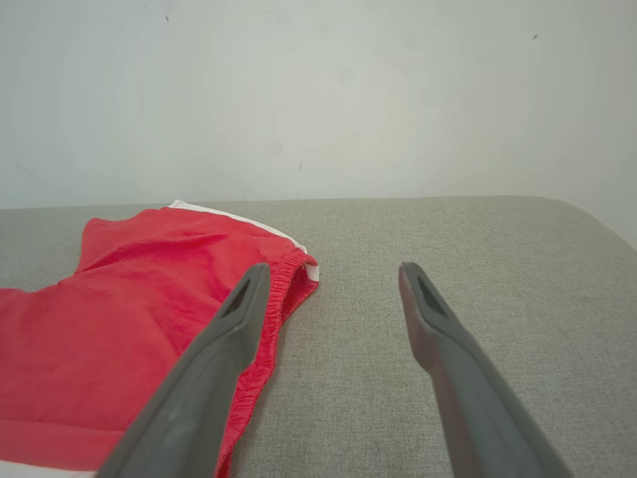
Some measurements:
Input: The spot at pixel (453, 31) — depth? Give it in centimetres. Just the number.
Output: 46.2
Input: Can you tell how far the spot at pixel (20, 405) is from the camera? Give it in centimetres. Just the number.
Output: 21.7
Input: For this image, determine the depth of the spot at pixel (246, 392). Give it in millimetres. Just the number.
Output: 194
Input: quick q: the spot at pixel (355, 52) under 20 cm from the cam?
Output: No
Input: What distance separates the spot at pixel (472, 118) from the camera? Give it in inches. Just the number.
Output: 20.5
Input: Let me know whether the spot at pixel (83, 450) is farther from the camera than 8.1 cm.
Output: Yes
